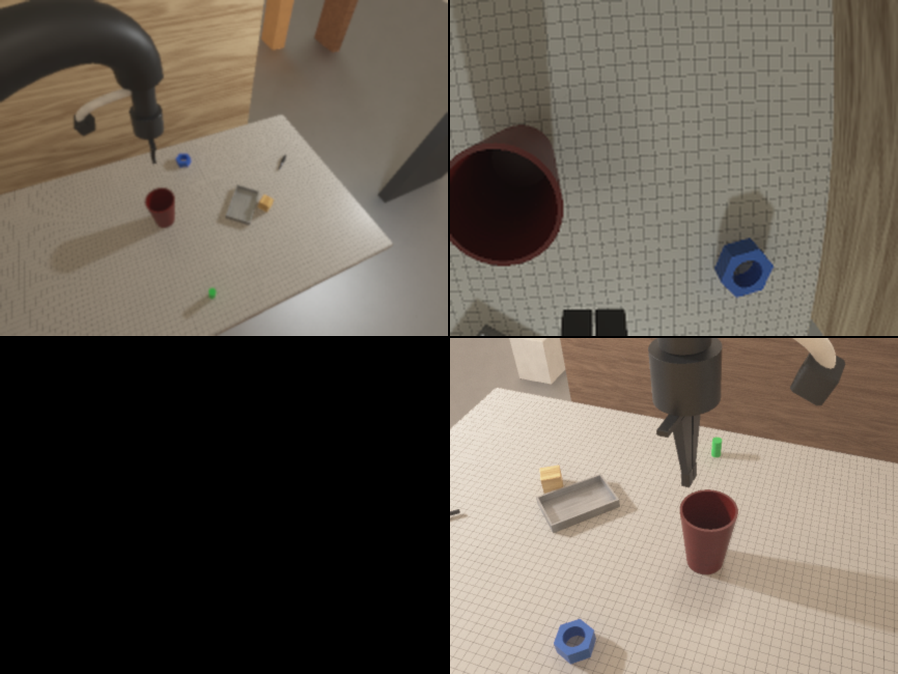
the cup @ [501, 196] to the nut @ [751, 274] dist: 20.4 cm
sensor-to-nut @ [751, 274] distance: 34.5 cm
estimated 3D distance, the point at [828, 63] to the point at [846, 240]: 50.1 cm
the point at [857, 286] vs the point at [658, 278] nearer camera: The point at [658, 278]
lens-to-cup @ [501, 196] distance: 26.9 cm
